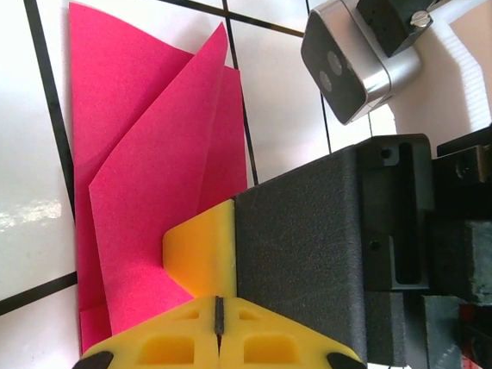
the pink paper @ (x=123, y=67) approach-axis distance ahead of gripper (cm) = 6.6
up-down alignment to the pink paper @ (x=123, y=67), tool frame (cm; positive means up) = 5.7
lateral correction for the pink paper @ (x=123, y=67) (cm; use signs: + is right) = -3.6
